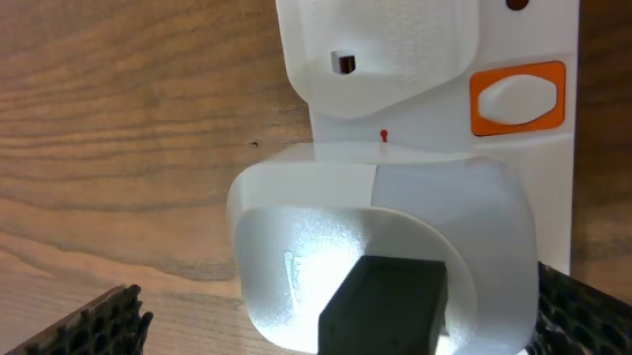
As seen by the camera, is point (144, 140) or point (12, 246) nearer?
point (144, 140)

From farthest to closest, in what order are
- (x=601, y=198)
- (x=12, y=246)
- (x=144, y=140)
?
1. (x=12, y=246)
2. (x=144, y=140)
3. (x=601, y=198)

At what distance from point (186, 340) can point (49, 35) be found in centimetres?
16.7

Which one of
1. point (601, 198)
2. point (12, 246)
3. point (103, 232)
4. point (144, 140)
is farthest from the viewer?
point (12, 246)

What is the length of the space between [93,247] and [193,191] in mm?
86

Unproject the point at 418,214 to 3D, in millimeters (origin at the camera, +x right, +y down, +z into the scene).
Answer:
(19, 7, 70)

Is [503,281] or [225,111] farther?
[225,111]

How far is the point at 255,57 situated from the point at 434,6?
72mm

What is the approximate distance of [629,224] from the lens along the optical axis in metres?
0.110

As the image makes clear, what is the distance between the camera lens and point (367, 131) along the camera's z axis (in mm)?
101

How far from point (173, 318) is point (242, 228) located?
14.2 cm

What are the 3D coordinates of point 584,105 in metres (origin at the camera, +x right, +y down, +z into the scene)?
(0.075, -0.020, 0.104)

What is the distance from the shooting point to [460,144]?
94mm

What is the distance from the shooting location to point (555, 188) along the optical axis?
9.4cm

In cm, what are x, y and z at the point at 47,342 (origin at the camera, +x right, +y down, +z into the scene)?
(-4.8, 3.0, 6.7)

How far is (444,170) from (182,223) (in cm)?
13.6

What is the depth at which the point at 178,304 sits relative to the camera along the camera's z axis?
196 mm

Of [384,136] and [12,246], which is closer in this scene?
[384,136]

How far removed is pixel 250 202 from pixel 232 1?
8.4cm

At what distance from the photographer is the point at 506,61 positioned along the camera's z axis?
0.086 metres

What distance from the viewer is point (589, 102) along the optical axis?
103 mm

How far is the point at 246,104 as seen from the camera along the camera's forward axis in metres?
0.144

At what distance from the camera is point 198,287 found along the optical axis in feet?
0.610
